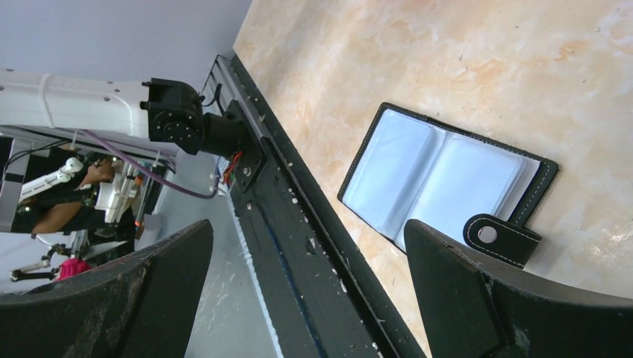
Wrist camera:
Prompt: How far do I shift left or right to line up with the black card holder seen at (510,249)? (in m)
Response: It comes to 0.112 m to the right.

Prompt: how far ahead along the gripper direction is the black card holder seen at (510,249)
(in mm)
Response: 5 mm forward.

